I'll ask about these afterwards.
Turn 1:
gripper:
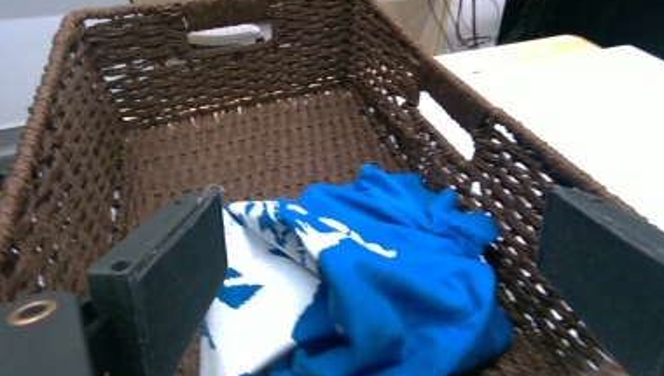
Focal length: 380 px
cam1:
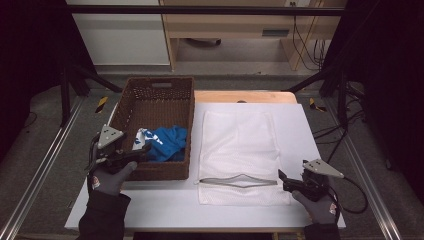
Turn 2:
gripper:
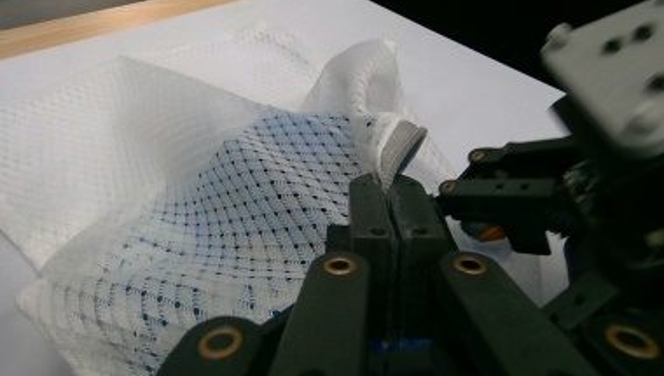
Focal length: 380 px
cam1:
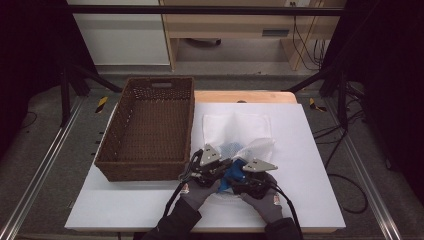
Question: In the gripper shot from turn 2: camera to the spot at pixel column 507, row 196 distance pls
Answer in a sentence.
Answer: The depth is 5.8 inches.

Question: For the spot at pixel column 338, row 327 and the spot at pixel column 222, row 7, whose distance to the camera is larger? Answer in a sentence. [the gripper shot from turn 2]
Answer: The spot at pixel column 222, row 7 is further away.

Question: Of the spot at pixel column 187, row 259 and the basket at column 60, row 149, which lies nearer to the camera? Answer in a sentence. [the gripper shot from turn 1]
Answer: The nearer one is the spot at pixel column 187, row 259.

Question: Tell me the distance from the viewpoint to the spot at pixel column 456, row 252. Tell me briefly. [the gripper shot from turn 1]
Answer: About 8.9 inches from the camera.

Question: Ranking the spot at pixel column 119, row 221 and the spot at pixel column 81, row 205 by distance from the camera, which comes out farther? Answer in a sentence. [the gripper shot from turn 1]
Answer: The spot at pixel column 119, row 221 is the farther one.

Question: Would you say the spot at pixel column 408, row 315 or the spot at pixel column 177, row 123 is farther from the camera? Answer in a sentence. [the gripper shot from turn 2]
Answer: I think the spot at pixel column 177, row 123.

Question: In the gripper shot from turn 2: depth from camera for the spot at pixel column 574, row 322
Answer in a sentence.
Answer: The depth is 4.3 inches.

